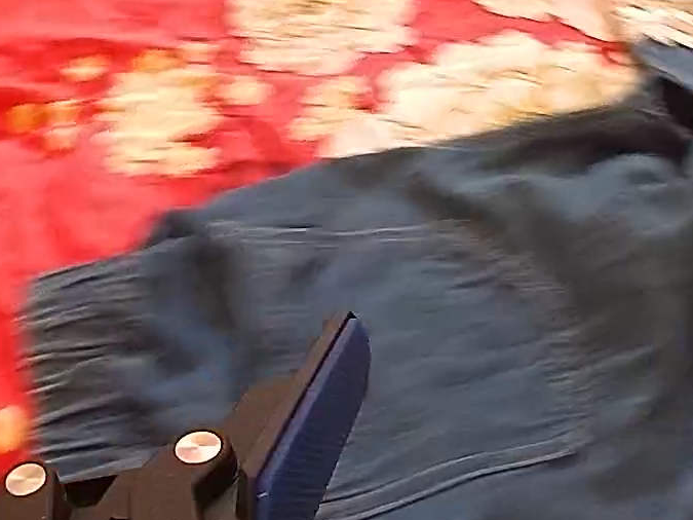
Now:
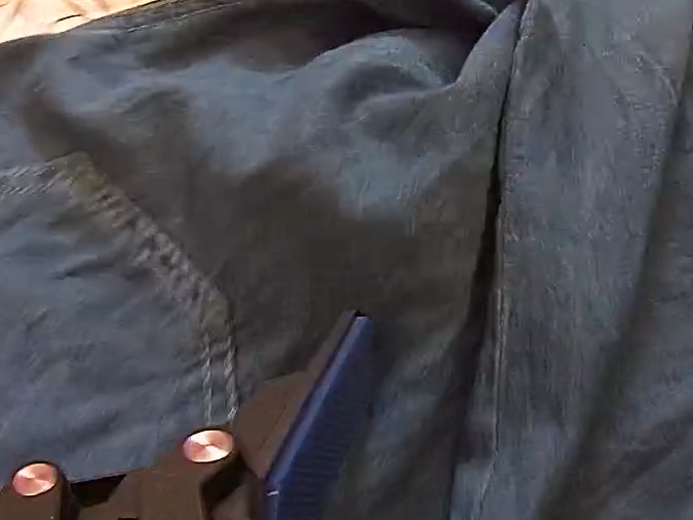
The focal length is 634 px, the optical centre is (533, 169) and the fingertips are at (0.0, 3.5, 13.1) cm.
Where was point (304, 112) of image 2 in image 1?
[601, 194]
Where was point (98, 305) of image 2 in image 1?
[481, 301]
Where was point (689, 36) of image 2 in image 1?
out of view
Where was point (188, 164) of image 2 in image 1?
[537, 226]
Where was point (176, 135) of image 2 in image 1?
[529, 208]
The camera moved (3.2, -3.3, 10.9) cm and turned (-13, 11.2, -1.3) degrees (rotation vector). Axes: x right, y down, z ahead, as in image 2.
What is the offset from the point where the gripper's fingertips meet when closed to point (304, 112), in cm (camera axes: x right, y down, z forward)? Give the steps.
Match in image 1: (601, 194)
Lens distortion: too large to triangulate
Depth by eye ≈ 12.9 cm
Right of the camera ≈ -4.9 cm
Down from the camera ≈ -1.2 cm
Offset = (right, down, depth) - fingertips = (-4.9, -1.2, 12.9) - (0.0, 3.5, 13.1) = (-4.9, -4.7, -0.2) cm
Between the fingers? no
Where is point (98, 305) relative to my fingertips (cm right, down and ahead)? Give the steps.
Match in image 1: (481, 301)
Lens distortion: too large to triangulate
Depth by eye ≈ 11.2 cm
Right of the camera ≈ -9.5 cm
Down from the camera ≈ 3.0 cm
Offset = (right, down, depth) - fingertips = (-9.5, 3.0, 11.2) - (0.0, 3.5, 13.1) = (-9.5, -0.5, -1.9) cm
Between the fingers? no
